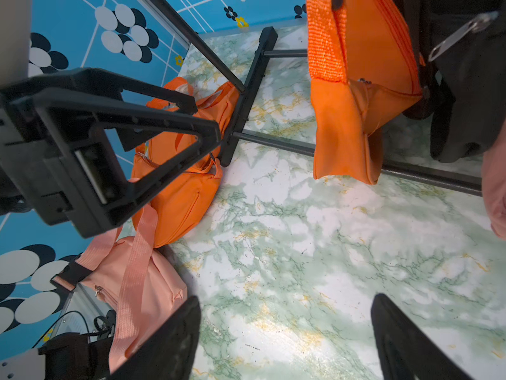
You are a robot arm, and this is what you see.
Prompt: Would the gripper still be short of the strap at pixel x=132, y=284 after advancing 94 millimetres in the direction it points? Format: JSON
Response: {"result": true}

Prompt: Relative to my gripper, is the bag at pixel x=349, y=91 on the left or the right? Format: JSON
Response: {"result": "right"}

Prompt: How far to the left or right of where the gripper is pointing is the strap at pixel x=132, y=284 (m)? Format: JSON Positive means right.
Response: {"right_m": -0.283}

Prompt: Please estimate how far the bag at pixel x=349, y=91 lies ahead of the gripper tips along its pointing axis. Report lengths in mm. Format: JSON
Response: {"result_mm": 129}

